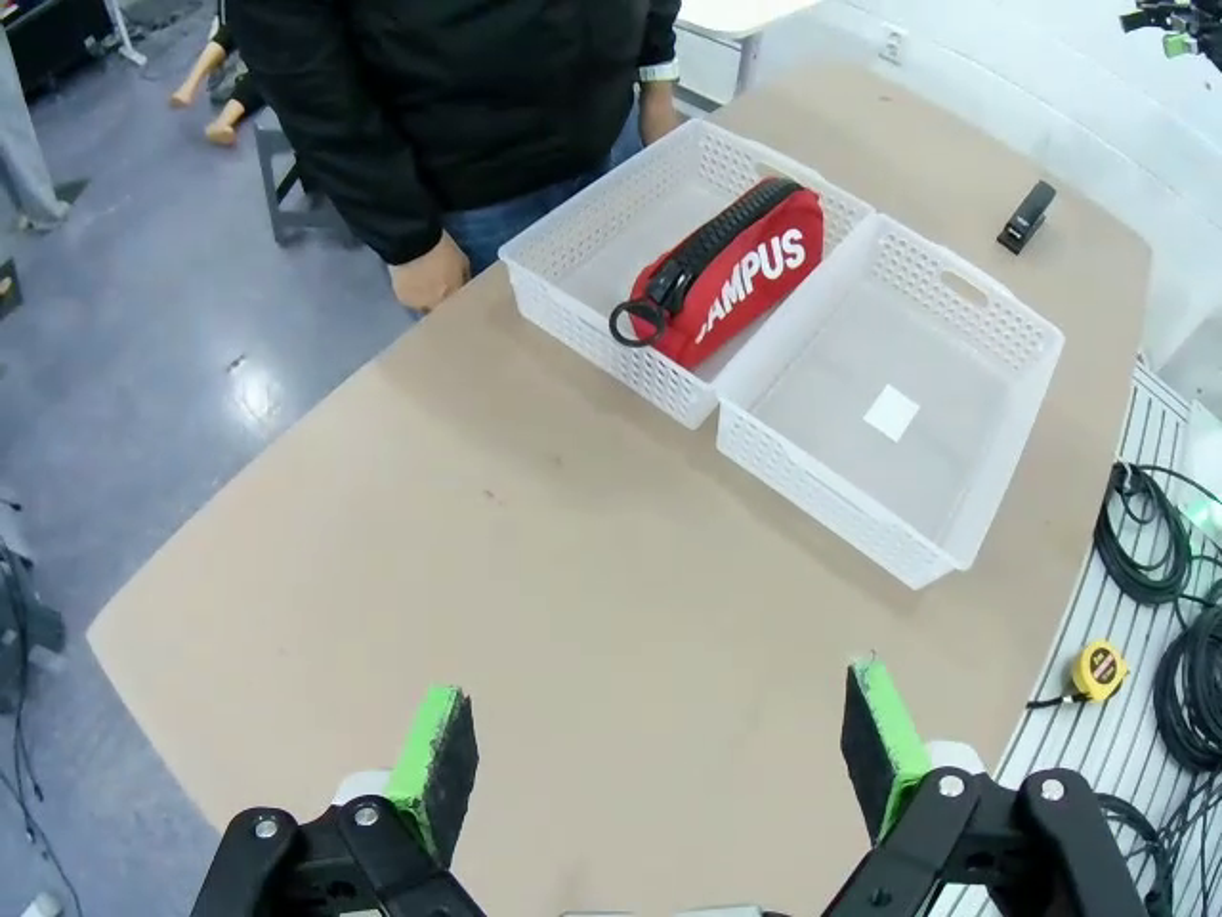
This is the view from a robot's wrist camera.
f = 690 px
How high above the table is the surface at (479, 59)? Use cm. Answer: 16.7
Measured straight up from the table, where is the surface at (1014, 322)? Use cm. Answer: 5.9
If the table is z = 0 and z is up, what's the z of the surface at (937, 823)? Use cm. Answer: 35.6
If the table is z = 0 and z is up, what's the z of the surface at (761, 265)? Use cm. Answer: 5.1
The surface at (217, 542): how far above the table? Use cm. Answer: 0.0
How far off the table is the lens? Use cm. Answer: 45.7
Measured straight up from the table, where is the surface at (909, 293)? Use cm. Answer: 1.7
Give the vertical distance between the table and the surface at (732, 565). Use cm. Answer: 0.0
